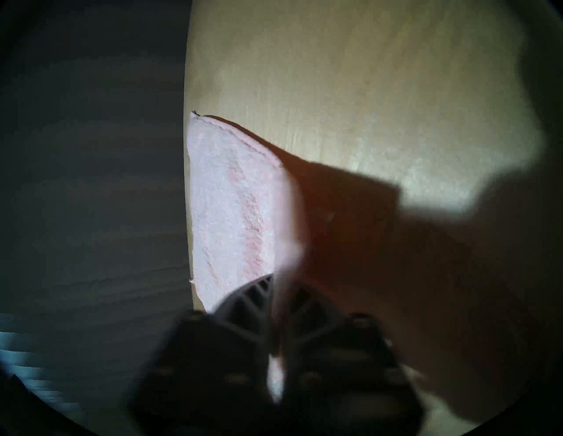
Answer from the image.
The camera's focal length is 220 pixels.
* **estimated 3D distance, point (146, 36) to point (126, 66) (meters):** 0.129
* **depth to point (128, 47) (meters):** 0.592
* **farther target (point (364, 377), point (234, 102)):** point (234, 102)
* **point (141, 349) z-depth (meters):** 1.332
